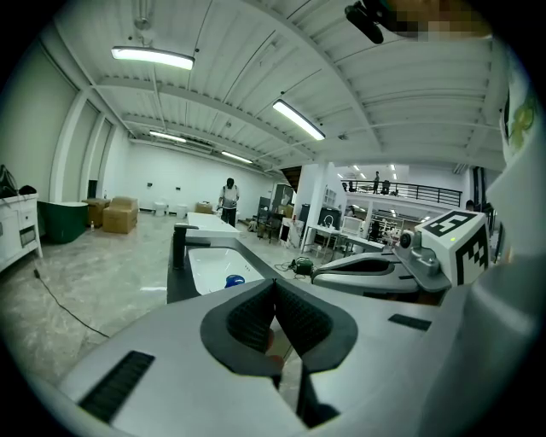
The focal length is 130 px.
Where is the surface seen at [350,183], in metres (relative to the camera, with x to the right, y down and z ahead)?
(3.112, -1.428, 4.746)

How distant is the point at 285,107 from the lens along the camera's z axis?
1680mm

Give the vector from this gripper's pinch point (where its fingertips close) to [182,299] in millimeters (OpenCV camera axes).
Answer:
(-290, 199, 205)

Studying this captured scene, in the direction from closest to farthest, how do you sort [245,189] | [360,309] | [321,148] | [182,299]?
[360,309], [182,299], [321,148], [245,189]

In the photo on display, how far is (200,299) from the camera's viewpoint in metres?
0.07

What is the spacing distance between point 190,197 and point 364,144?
5940 mm

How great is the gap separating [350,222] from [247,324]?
355.4 cm

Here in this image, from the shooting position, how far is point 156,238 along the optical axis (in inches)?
89.33

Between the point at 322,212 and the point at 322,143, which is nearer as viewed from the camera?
the point at 322,143

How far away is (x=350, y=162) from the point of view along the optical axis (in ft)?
10.84

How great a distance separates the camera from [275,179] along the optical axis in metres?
5.70

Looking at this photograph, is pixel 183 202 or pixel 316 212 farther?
pixel 183 202

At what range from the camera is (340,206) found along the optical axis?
501.4cm

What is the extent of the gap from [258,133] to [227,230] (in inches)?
113.51

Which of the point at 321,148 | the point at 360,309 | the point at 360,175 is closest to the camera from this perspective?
the point at 360,309

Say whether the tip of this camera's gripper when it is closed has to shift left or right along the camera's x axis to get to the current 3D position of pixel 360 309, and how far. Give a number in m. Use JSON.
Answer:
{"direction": "right", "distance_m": 0.040}

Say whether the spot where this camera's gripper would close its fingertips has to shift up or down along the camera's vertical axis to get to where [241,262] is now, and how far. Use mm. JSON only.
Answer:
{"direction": "down", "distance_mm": 211}

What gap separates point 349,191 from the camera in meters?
4.89

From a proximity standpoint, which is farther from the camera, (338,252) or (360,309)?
(338,252)

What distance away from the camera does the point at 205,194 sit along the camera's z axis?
16.080 feet

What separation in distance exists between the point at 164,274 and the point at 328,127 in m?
3.96

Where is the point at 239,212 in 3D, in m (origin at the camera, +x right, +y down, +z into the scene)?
(-1.495, -0.259, 5.511)

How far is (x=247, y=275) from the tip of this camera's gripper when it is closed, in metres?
0.62

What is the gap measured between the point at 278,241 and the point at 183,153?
494.0 centimetres

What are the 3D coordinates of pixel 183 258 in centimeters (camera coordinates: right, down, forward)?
(-37.8, 16.9, 47.0)

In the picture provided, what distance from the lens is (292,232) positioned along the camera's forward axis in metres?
3.77

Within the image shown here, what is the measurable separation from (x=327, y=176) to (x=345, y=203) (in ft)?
7.25
